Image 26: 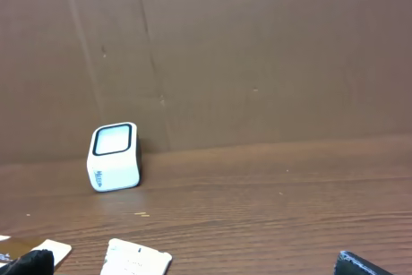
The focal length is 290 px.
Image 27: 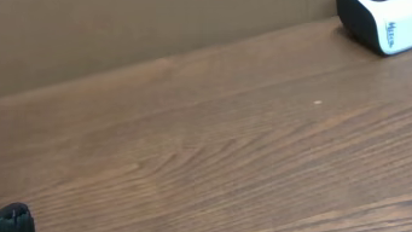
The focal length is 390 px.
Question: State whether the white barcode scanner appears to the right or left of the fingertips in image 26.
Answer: left

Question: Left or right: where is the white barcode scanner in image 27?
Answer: right

